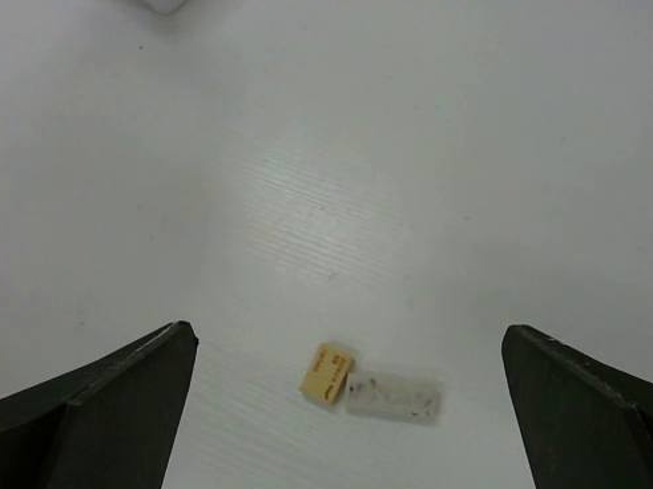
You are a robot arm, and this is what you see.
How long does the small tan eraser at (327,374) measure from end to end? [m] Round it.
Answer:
0.04
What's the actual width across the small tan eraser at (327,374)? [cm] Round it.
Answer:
2
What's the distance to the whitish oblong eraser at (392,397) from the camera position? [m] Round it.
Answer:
0.31
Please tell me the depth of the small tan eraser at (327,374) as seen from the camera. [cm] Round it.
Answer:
31
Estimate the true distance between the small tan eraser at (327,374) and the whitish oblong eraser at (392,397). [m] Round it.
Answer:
0.04
